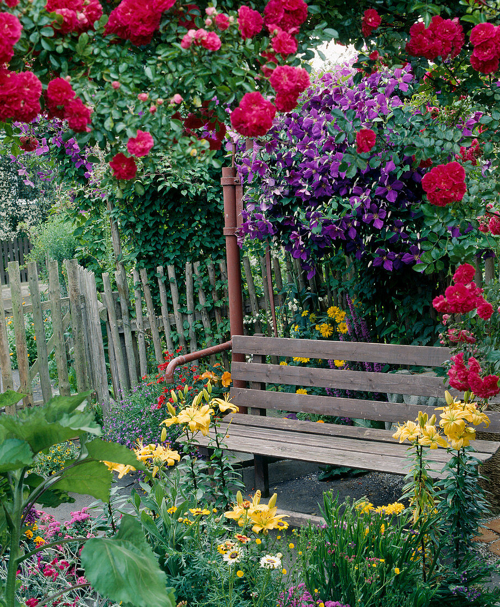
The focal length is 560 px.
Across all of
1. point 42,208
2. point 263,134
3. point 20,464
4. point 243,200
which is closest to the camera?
point 20,464

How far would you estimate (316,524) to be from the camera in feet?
9.59

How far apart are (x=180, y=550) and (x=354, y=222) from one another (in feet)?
7.20

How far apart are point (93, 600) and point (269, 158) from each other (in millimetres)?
2809

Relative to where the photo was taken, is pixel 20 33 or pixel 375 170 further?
pixel 375 170

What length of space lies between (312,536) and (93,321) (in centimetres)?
312

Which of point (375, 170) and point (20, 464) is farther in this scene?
point (375, 170)

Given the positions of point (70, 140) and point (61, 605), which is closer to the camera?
point (61, 605)

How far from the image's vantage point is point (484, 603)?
2131 millimetres

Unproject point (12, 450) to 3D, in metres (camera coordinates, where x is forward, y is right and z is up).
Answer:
(1.27, -0.54, -0.33)

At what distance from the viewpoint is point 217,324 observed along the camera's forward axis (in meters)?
5.05

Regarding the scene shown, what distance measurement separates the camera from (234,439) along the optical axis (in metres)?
3.35

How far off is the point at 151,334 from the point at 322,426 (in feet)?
6.74

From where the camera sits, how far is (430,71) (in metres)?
2.12

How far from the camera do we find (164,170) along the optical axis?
5008 millimetres

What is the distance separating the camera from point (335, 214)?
3.56 m

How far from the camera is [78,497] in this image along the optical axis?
407 centimetres

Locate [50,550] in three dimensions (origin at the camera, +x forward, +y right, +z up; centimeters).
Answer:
(254, -90, -112)

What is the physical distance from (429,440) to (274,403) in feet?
5.30

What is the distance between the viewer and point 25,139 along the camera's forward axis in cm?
224

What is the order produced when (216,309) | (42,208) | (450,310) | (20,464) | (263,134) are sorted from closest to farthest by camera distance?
(20,464) → (263,134) → (450,310) → (216,309) → (42,208)

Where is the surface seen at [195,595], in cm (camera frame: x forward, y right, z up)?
(202, -20, -105)

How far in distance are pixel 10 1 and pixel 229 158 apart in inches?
159
